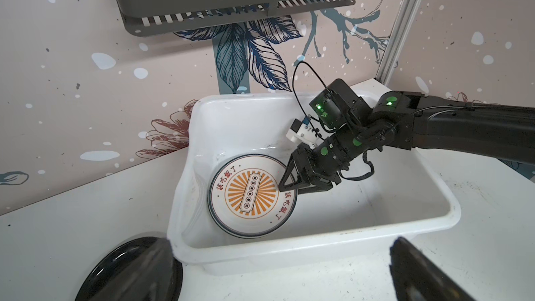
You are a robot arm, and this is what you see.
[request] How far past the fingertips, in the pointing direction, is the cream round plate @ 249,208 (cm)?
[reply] around 27.1 cm
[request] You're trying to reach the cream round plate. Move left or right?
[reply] left
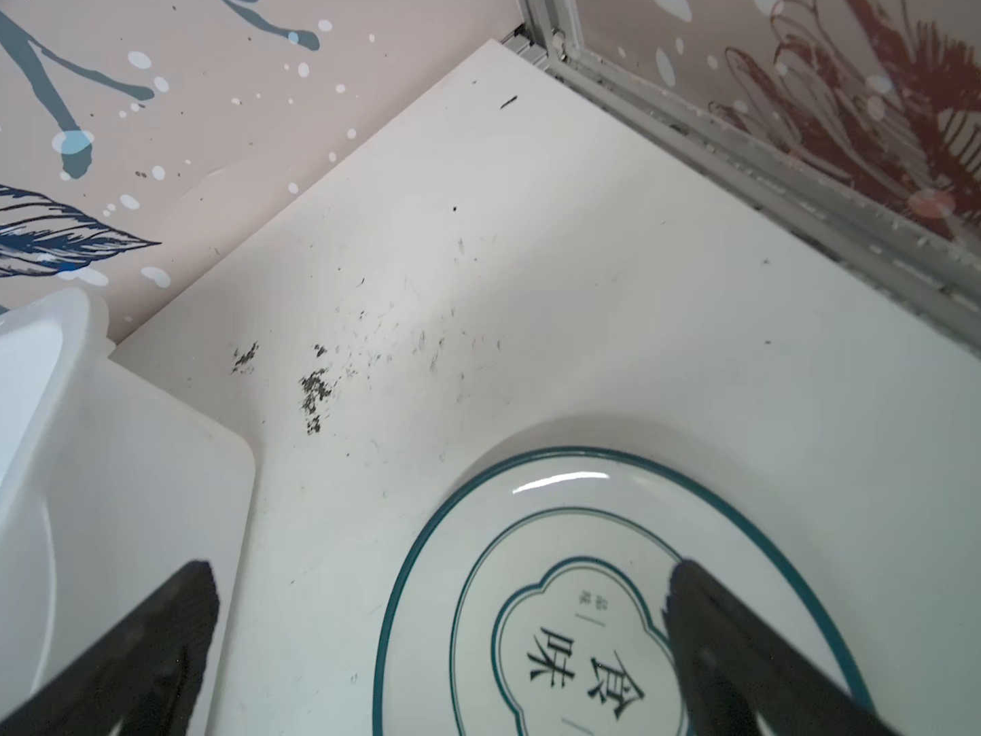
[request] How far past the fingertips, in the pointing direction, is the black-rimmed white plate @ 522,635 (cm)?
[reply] around 6.2 cm
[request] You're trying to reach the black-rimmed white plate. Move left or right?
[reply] right
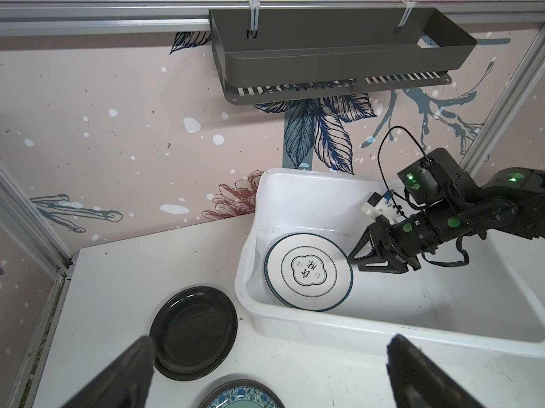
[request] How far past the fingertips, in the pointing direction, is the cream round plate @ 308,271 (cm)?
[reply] around 34.3 cm
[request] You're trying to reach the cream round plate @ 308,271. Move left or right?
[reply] right
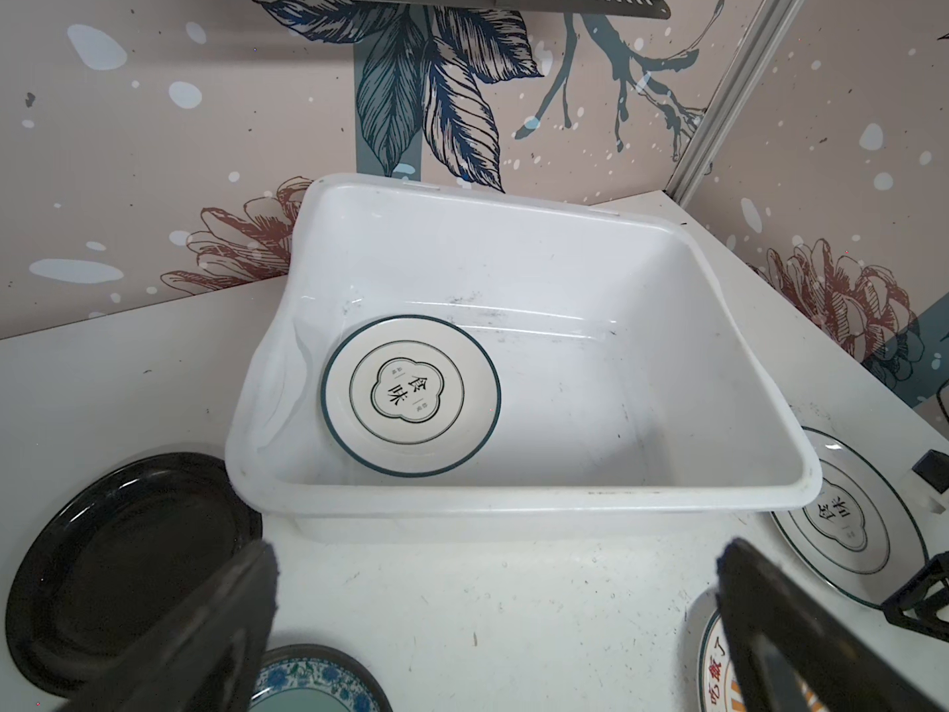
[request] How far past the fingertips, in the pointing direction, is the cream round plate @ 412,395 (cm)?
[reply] around 31.7 cm
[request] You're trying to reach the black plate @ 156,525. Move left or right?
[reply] left
